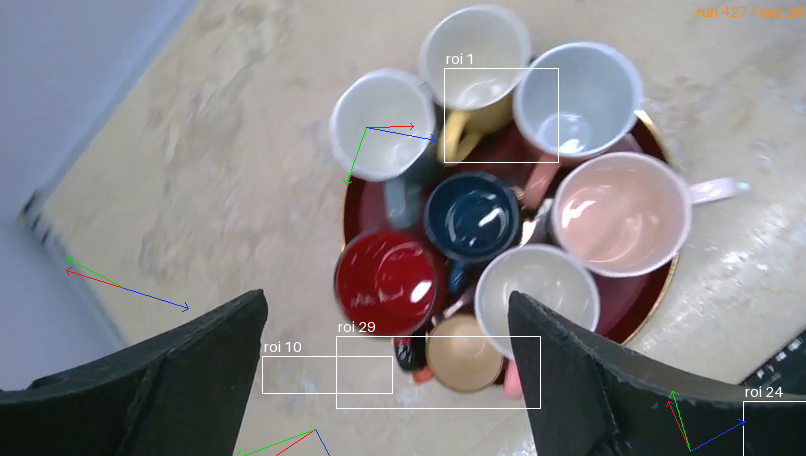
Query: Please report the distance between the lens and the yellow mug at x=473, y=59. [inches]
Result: 12.7 inches
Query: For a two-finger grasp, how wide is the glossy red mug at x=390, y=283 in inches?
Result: 3.4 inches
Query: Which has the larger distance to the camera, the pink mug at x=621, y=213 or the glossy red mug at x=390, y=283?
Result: The glossy red mug
